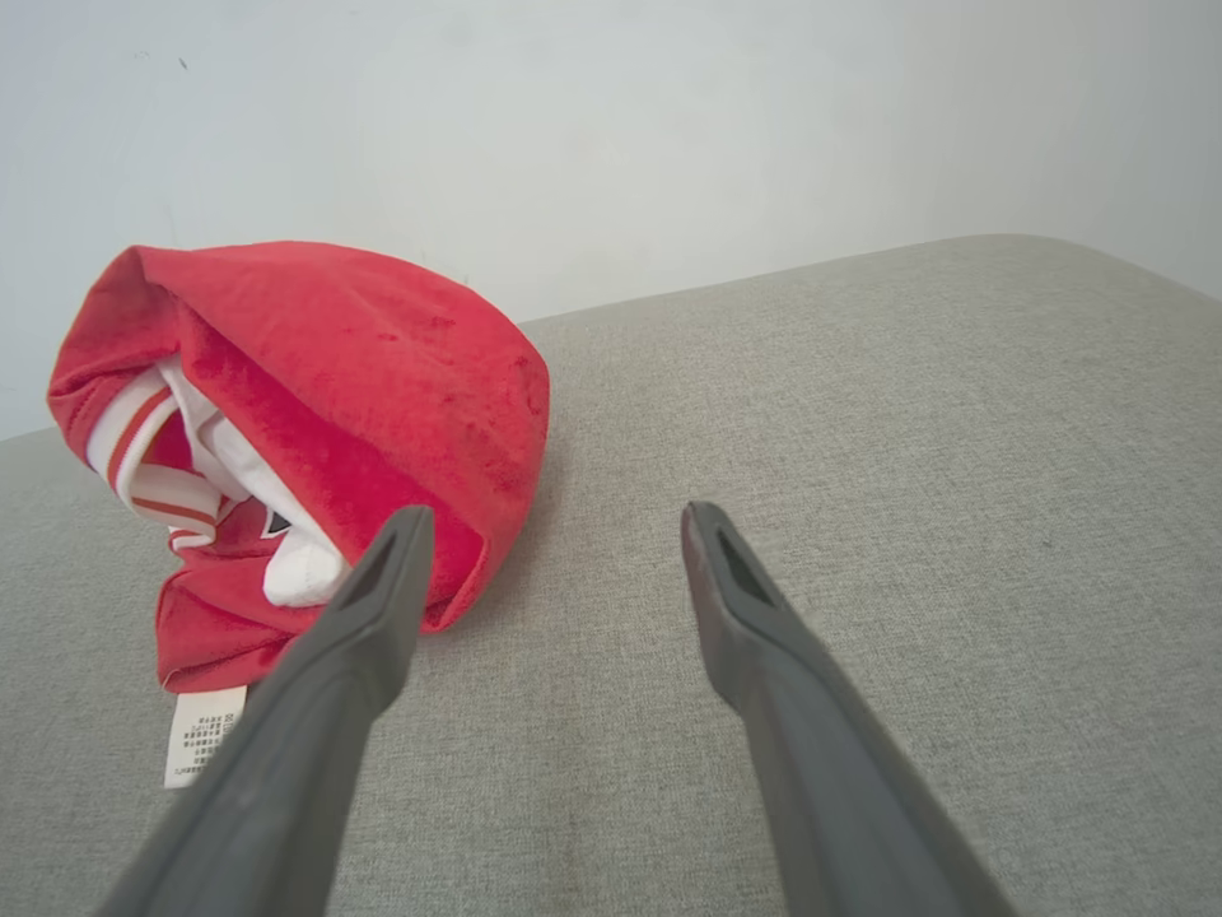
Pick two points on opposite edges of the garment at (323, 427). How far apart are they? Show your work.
True size: about 15.4 cm
Endpoints: (112, 488), (544, 365)
Size in pixels = sqrt((544 - 112)^2 + (488 - 365)^2) = 449 px
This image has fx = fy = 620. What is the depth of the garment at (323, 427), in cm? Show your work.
Distance = focal length * true size / size in pixels = 620 * 15.4 / 449 = 21.3 cm
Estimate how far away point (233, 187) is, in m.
0.580
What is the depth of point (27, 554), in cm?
33.2
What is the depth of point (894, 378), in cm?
29.7
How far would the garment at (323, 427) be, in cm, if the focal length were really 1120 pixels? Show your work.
Distance = focal length * true size / size in pixels = 1120 * 15.4 / 449 = 38.4 cm
